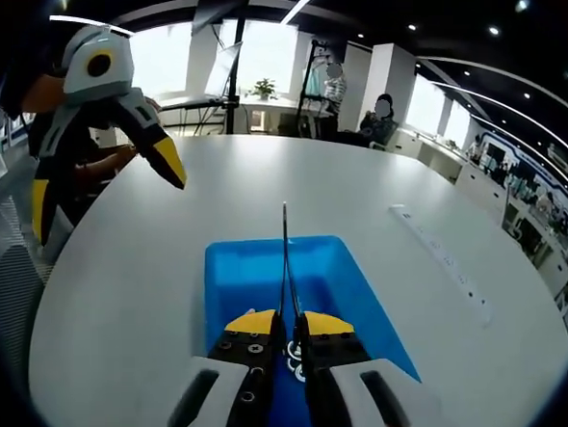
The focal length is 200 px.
Q: distance from camera to the spot at pixel column 459, row 226?
(A) 19.8 inches
(B) 7.1 inches
(C) 14.1 inches
(D) 10.0 inches
A: C
Q: farther from camera: the spot at pixel column 271, row 60 than the spot at pixel column 180, row 165?
(A) No
(B) Yes
A: B
Q: What depth does the camera see the spot at pixel column 395, row 174 at?
(A) 22.0 inches
(B) 78.3 inches
(C) 33.5 inches
(D) 51.2 inches
A: A
Q: Estimate the distance between the camera and the spot at pixel column 350, row 57.
(A) 176.8 inches
(B) 122.7 inches
(C) 254.8 inches
A: B
